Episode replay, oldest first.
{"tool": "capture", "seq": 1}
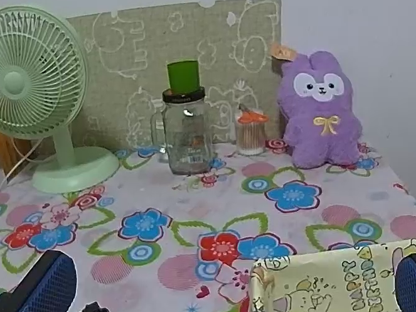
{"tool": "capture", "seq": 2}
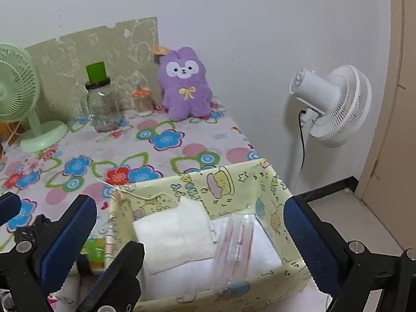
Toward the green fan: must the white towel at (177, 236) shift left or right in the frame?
Left.

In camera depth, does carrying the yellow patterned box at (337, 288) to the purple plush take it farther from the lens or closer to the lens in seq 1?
Farther.

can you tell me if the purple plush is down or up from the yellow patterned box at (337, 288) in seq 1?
Up.

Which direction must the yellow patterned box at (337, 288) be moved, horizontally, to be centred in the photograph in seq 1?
Left.

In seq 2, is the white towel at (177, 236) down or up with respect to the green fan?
Down.

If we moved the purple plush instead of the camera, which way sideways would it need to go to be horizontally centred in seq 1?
Left.

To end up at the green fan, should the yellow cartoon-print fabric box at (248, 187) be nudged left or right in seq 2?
Left.

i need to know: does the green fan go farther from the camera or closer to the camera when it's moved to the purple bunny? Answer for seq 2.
Farther.

